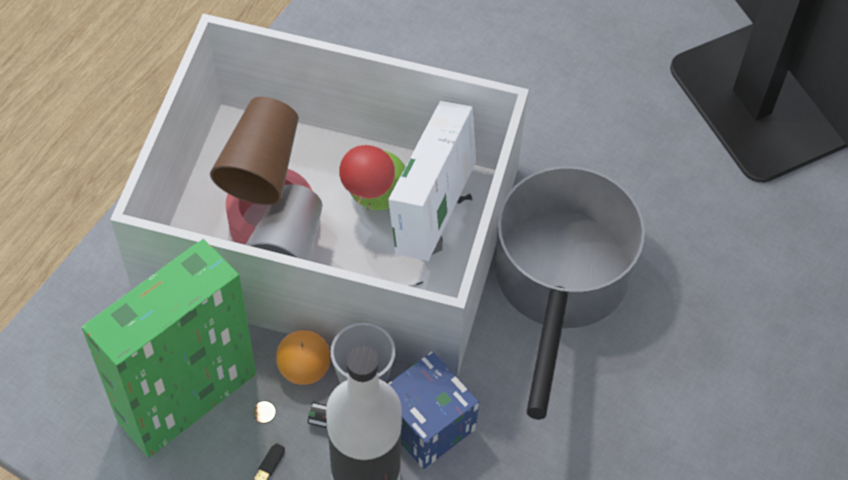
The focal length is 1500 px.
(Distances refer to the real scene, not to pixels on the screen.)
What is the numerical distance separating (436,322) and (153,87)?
1.549 meters

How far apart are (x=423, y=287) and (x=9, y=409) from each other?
1.637ft

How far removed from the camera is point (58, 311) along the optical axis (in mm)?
1774

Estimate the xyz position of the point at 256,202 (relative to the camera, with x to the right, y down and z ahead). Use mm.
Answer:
(-195, -44, 1744)

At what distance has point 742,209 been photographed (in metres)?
1.868

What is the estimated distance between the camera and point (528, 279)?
170.7 cm

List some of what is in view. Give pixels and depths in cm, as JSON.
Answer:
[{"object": "bottle", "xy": [364, 423], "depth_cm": 147.8}, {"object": "coin", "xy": [263, 412], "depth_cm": 171.1}]

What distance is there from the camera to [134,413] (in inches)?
62.15

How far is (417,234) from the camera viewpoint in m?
1.696

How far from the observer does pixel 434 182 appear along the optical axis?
1685 mm

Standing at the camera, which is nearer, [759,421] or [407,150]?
[759,421]

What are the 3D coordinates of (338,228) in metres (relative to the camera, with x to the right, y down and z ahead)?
(-0.105, -0.014, 1.838)

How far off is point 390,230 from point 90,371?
395mm

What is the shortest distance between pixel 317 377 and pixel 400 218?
20.5cm

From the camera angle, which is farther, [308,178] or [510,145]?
[308,178]

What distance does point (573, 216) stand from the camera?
185.3cm

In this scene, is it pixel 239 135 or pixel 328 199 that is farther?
pixel 328 199

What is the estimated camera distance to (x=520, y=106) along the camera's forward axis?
1.732 m
